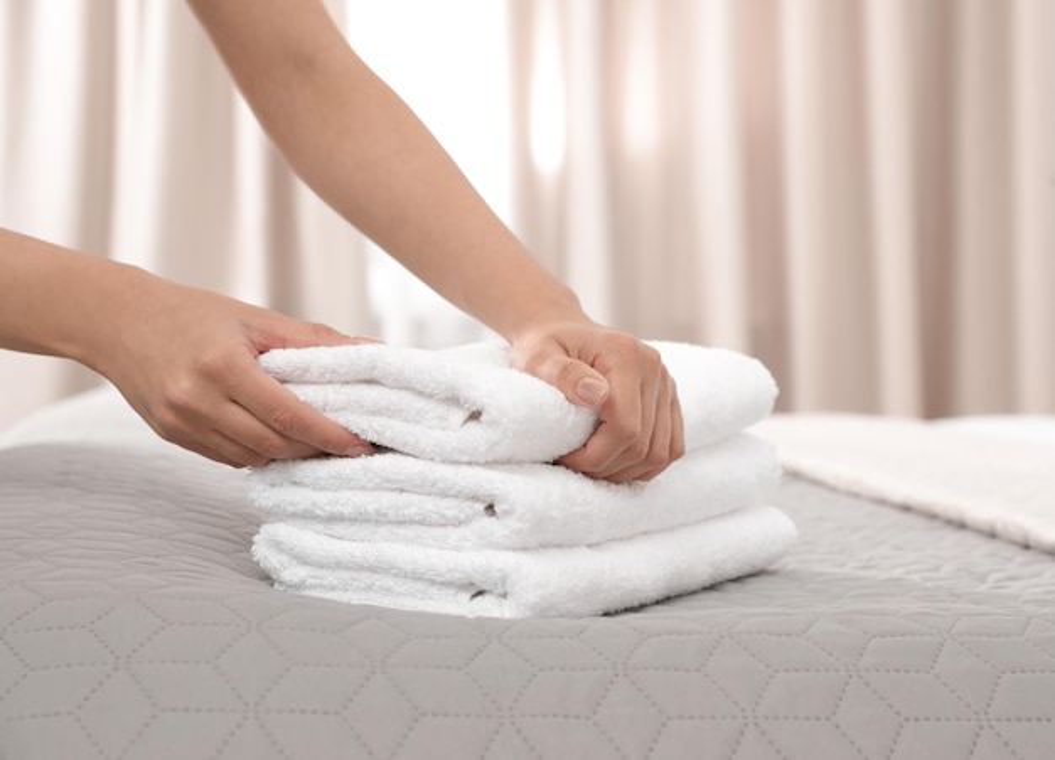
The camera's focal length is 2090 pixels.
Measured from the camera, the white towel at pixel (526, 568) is 115.3 centimetres away.
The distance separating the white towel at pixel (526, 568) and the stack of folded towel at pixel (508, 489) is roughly 4.5 centimetres.
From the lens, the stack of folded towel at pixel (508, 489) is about 114.7 centimetres away.
